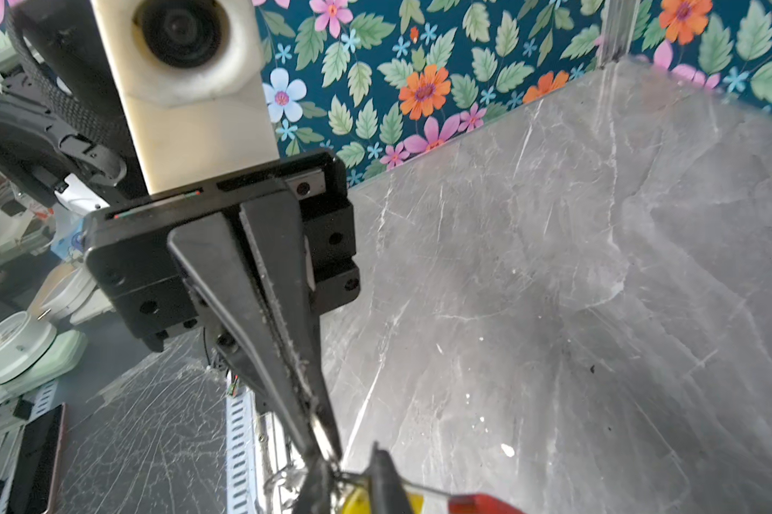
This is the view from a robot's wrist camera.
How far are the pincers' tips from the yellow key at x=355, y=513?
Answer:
19 millimeters
